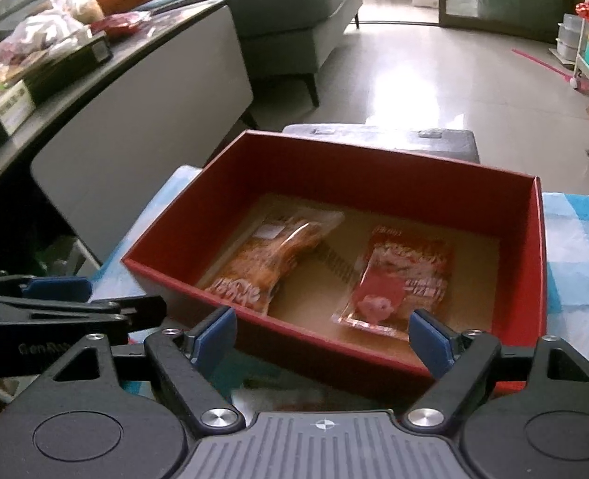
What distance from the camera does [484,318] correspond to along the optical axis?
0.769 feet

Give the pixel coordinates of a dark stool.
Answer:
(381,137)

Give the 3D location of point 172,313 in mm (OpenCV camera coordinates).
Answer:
(-100, 60, 268)

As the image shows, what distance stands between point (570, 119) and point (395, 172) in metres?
0.964

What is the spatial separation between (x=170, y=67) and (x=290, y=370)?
1.865 ft

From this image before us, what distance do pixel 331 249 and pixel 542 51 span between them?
164.6 cm

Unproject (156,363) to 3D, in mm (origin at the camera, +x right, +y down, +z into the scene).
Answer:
(-35, 30, 78)

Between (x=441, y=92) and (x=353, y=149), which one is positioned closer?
(x=353, y=149)

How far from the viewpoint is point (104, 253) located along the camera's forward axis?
1.613ft

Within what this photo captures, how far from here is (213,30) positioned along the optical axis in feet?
2.129

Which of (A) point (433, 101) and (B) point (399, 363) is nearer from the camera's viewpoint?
(B) point (399, 363)

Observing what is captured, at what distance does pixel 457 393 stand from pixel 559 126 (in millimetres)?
1101

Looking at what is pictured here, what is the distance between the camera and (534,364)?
65 millimetres

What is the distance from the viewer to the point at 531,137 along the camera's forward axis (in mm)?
770

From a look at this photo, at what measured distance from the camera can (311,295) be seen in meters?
0.279

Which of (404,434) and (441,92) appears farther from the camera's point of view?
(441,92)

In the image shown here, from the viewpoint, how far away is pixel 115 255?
1.188ft

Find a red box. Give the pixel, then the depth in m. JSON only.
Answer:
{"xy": [175, 240], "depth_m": 0.290}

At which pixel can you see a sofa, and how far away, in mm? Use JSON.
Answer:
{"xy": [297, 11], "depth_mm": 750}

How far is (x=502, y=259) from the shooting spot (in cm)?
26.3
